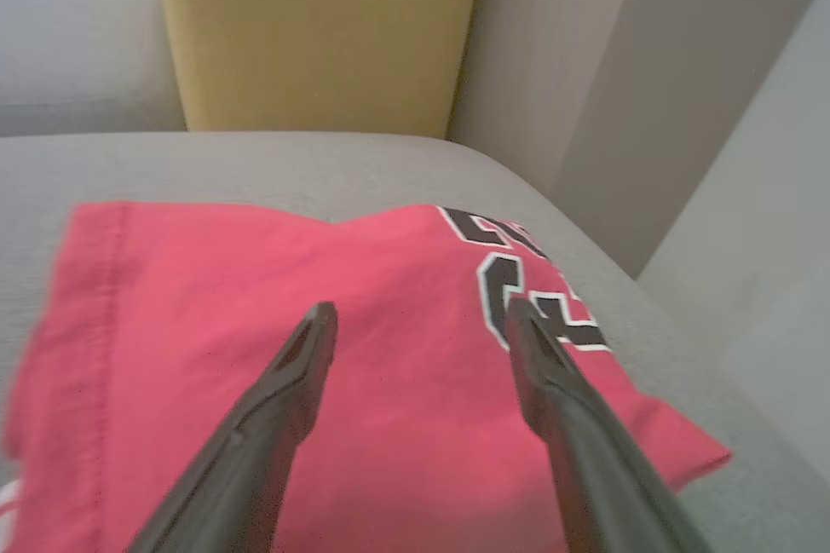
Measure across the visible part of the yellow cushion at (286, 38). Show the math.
Real size ≈ 30.1 cm
Opposite edges: (170, 38), (464, 38)
Size in pixels = 464 − 170 = 294 px
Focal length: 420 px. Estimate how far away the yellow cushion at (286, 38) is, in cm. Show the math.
Depth = focal length × real size ÷ size in pixels = 420 × 30.1 ÷ 294 = 43.0 cm
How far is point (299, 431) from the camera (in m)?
0.082
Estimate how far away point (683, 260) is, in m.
0.527
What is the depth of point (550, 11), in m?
0.376
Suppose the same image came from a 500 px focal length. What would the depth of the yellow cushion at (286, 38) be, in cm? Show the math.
Depth = focal length × real size ÷ size in pixels = 500 × 30.1 ÷ 294 = 51.2 cm
